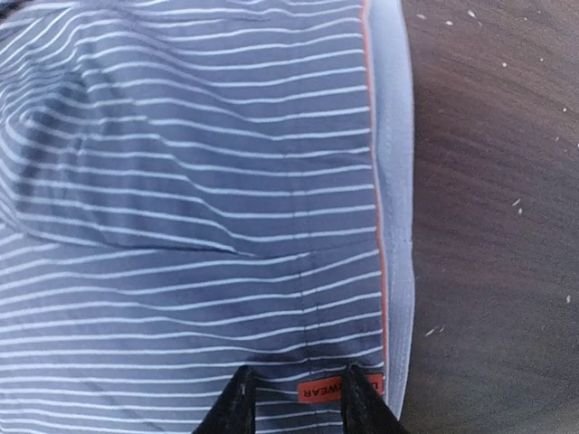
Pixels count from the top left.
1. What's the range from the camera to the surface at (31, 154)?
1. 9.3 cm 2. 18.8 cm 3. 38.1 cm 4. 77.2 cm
1
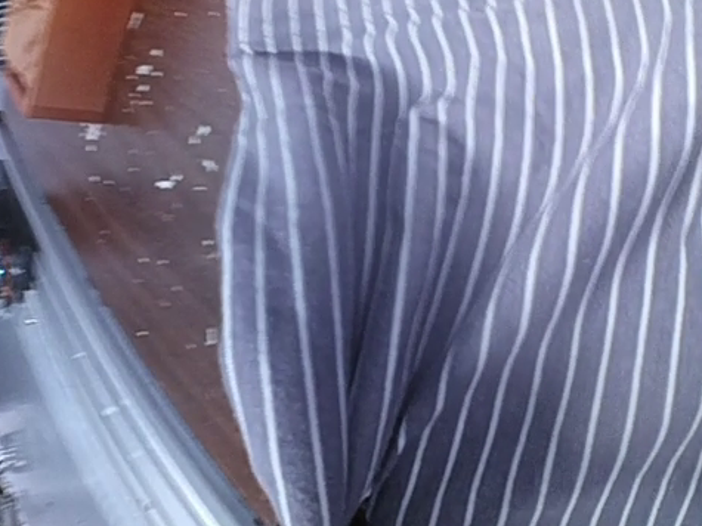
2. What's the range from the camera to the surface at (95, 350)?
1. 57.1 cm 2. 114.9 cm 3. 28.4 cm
3
